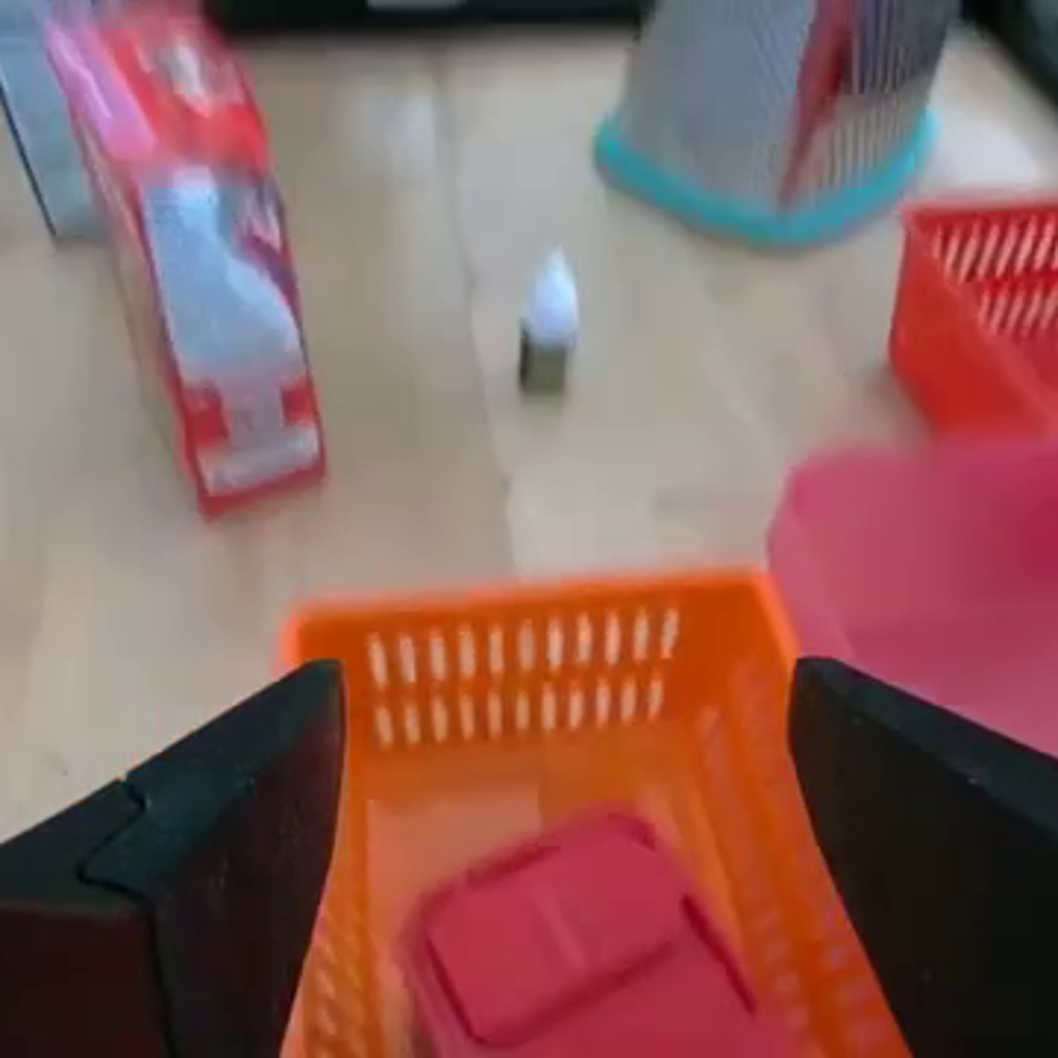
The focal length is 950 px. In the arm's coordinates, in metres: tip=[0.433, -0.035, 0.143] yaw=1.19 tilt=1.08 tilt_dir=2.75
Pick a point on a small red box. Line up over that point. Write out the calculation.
Small red box: at (583, 947)
Going straight down, the gripper lands at: (535, 881)
Gap right in the image: about 0.007 m
Gap up in the image: about -0.010 m
Image right, in the arm's axes = (cos(yaw), sin(yaw)) = (cos(1.19), sin(1.19)) = (0.372, 0.928)
Image up, in the arm's axes = (-sin(yaw), cos(yaw)) = (-0.928, 0.372)
Move = gap right * image right + gap up * image up = 0.007 * (0.372, 0.928) + (-0.010) * (-0.928, 0.372) = (0.012, 0.003) m
Target = tip + move = (0.433, -0.035) + (0.012, 0.003) = (0.445, -0.032) m
Distance to move = sqrt(0.012^2 + 0.003^2) = 0.012 m
Already lined up (within 0.02 m)? 0.012 < 0.02, so yes
